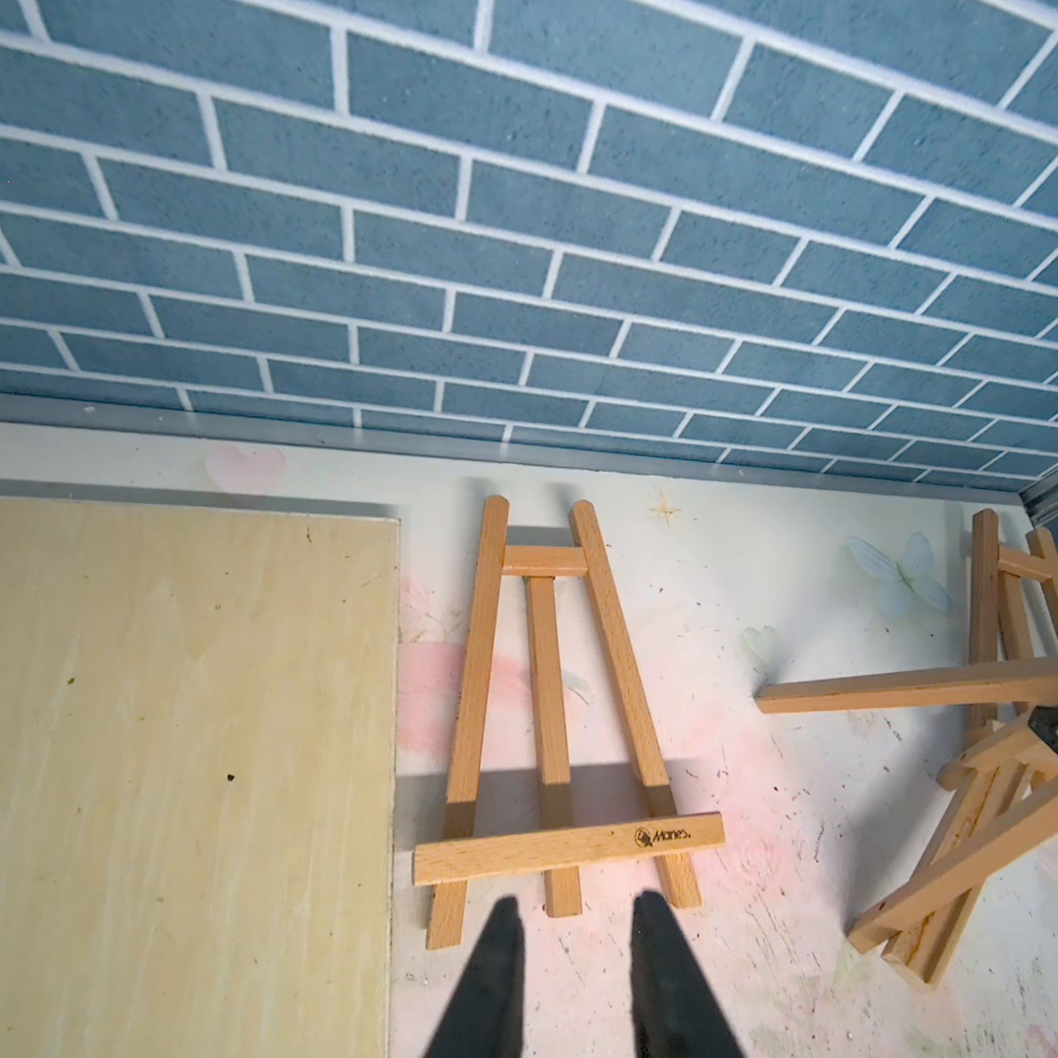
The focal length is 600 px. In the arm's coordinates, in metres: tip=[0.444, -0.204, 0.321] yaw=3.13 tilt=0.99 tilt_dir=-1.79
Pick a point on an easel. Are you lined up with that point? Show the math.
Easel: at (458, 860)
Where the gripper would land, going straight down: (419, 904)
Offset right in the picture ≈ 0.016 m
Offset up in the picture ≈ 0.020 m
Picture right, in the arm's axes = (cos(yaw), sin(yaw)) = (cos(3.13), sin(3.13)) = (-1.000, 0.012)
Picture up, in the arm's axes = (-sin(yaw), cos(yaw)) = (-0.012, -1.000)
Move = offset right · picture right + offset up · picture up = 0.016 · (-1.000, 0.012) + 0.020 · (-0.012, -1.000) = (-0.016, -0.020) m
Goal = tip + move = (0.444, -0.204) + (-0.016, -0.020) = (0.428, -0.224) m
Distance to move = √((-0.016)² + (-0.020)²) = 0.026 m
Lined up (within 0.02 m)? 0.026 ≥ 0.02, so no
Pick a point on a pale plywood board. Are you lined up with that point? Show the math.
Pale plywood board: at (43, 667)
Where the gripper would land, going straight down: (419, 904)
Offset right in the picture ≈ -0.225 m
Offset up in the picture ≈ 0.111 m
Picture right, in the arm's axes = (cos(yaw), sin(yaw)) = (cos(3.13), sin(3.13)) = (-1.000, 0.012)
Picture up, in the arm's axes = (-sin(yaw), cos(yaw)) = (-0.012, -1.000)
Move = offset right · picture right + offset up · picture up = -0.225 · (-1.000, 0.012) + 0.111 · (-0.012, -1.000) = (0.224, -0.114) m
Goal = tip + move = (0.444, -0.204) + (0.224, -0.114) = (0.668, -0.318) m
Distance to move = √(0.224² + (-0.114)²) = 0.251 m
Lined up (within 0.02 m)? 0.251 ≥ 0.02, so no
